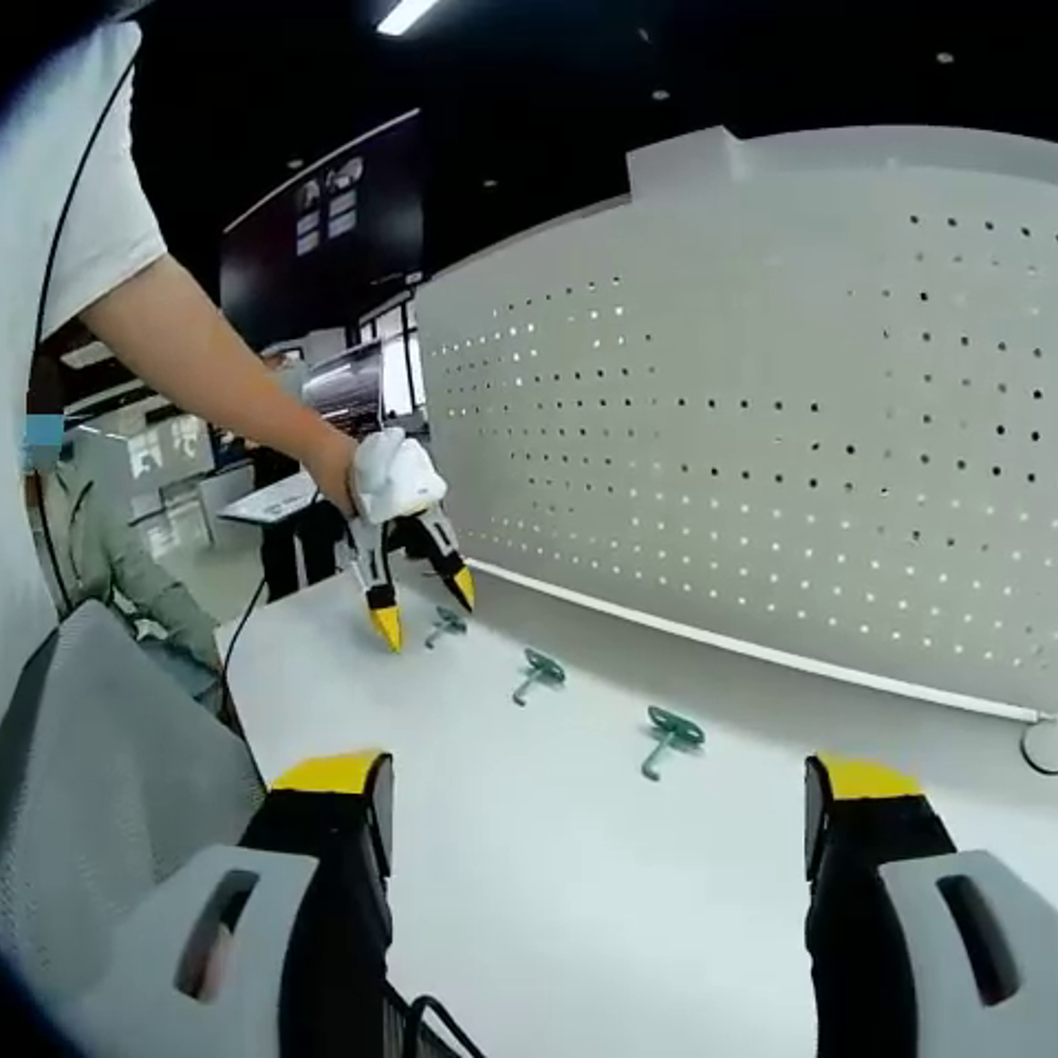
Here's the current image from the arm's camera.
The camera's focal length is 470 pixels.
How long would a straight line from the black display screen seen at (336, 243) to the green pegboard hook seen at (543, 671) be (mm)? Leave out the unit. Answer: 793
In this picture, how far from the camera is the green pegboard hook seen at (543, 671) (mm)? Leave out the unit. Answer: 373
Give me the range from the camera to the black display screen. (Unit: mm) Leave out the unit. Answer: 610
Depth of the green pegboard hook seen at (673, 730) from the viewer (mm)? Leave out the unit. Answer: 292
